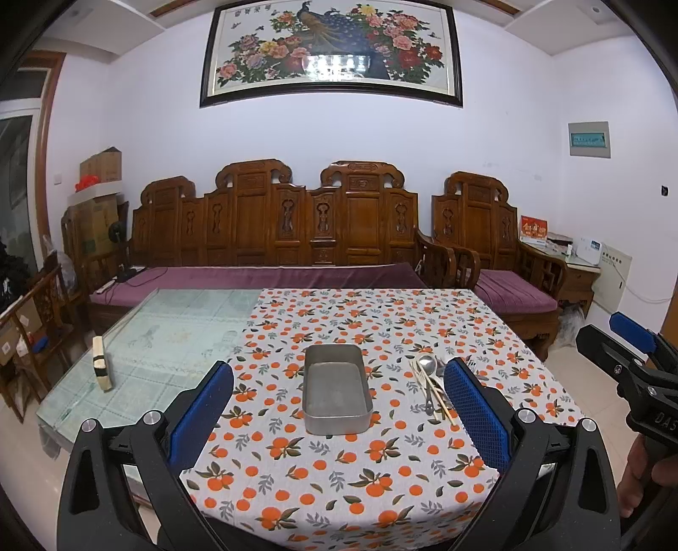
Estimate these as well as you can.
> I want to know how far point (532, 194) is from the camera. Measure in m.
roughly 1.496 m
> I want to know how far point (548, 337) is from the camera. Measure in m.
roughly 1.163 m
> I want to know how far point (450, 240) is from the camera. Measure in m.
roughly 1.593 m
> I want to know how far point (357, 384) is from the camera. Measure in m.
roughly 0.528 m
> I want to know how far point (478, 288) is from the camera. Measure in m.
roughly 1.196 m
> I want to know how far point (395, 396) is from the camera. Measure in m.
roughly 0.497 m
